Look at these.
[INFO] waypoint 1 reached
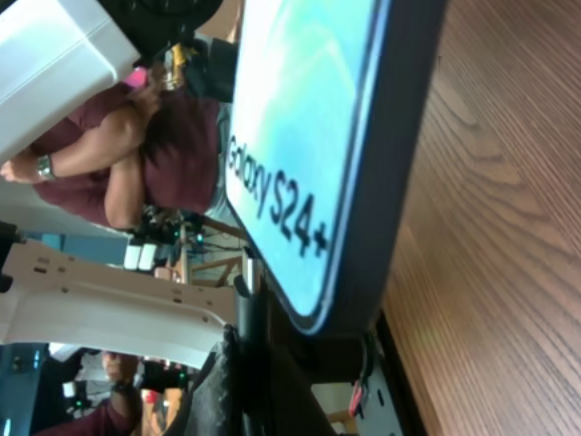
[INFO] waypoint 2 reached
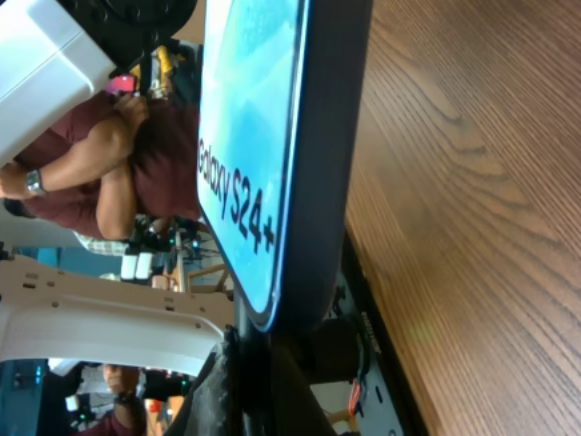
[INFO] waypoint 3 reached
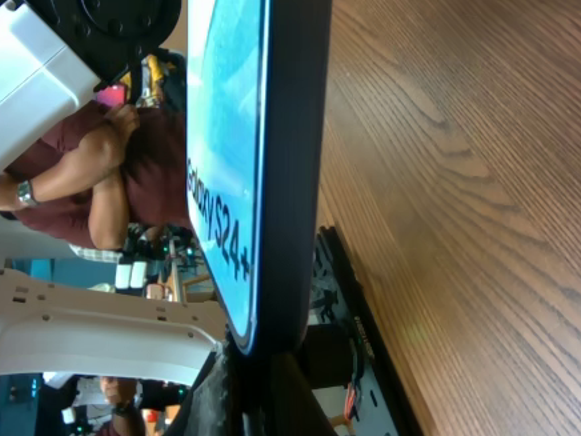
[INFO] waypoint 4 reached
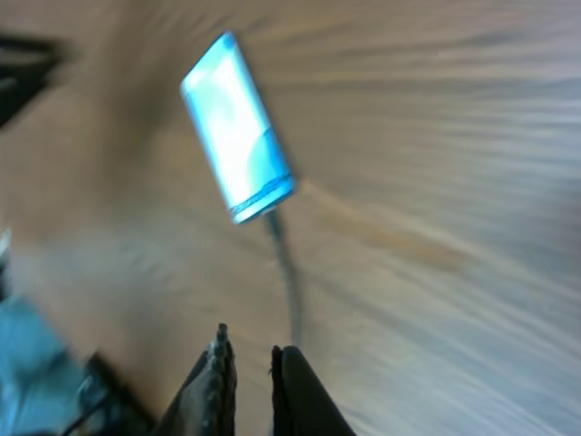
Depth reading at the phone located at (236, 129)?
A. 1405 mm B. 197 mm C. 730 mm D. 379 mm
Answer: D.
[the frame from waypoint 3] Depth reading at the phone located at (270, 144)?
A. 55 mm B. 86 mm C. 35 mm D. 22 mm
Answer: A.
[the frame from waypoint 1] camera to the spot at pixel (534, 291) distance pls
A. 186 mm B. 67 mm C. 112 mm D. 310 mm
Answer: D.
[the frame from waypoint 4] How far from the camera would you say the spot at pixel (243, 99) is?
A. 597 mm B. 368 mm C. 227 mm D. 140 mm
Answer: B.
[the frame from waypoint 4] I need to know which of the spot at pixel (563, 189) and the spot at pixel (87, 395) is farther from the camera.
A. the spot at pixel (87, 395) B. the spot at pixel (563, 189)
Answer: A.
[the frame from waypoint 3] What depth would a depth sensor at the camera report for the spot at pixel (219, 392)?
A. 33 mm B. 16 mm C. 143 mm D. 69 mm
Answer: D.
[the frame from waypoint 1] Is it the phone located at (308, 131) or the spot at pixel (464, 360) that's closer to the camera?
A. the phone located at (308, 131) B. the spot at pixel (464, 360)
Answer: A.
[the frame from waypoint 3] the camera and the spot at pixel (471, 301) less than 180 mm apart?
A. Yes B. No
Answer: B.
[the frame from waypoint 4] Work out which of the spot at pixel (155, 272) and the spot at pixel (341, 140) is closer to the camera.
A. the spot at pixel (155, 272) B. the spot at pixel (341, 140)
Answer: B.
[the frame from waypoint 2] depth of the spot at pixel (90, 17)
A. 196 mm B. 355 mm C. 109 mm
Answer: A.
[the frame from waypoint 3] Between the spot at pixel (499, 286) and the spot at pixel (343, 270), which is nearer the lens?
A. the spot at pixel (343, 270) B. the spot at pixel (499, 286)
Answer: B.
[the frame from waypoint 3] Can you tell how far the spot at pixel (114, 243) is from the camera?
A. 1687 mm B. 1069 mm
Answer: B.
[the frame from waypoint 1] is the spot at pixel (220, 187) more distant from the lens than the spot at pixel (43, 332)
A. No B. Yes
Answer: B.
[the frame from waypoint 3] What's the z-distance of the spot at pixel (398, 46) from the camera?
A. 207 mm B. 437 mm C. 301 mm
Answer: B.
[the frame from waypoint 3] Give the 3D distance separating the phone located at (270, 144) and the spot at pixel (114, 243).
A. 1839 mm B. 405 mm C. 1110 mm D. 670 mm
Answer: C.
